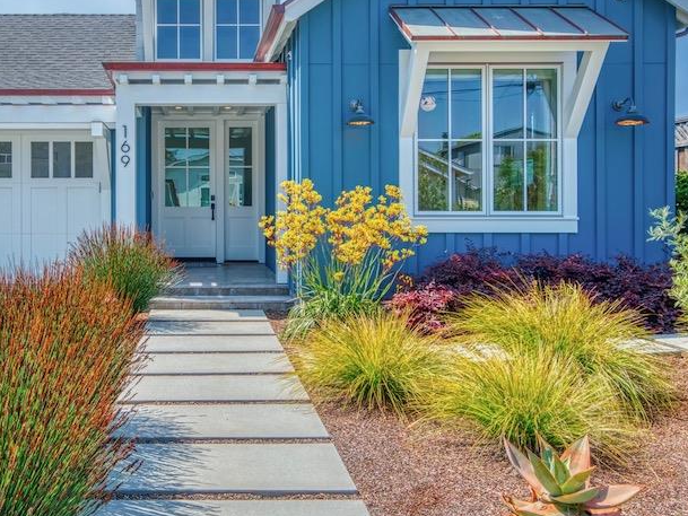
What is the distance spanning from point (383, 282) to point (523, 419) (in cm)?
382

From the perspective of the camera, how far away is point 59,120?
29.8 ft

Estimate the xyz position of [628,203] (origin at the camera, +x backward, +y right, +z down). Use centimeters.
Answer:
(-847, 302, -62)

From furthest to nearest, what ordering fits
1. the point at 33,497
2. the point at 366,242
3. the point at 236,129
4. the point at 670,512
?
the point at 236,129 > the point at 366,242 > the point at 670,512 > the point at 33,497

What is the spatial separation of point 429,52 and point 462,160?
132 cm

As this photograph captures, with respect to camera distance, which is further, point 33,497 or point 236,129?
point 236,129

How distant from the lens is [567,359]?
4.80 metres

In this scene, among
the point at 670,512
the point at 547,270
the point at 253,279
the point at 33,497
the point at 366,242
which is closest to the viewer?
the point at 33,497

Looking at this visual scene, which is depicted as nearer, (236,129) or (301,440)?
(301,440)

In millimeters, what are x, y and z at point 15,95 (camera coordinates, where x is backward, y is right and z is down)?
(-8915, -4563, -2278)

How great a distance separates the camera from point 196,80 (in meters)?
8.25

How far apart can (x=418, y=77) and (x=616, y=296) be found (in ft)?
9.45

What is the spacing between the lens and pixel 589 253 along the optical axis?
8.39m

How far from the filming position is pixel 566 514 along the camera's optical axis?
122 inches

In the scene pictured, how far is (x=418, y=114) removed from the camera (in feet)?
25.9

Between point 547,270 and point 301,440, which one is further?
point 547,270

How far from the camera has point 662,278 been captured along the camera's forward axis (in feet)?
26.1

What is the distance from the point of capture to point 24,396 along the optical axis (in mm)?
2305

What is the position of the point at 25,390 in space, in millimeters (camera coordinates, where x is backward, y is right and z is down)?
(-2341, -1137, 479)

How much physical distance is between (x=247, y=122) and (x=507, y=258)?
4857 mm

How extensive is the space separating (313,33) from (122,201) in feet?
9.98

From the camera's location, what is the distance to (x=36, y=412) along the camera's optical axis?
2.29 metres

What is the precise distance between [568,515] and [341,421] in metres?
1.58
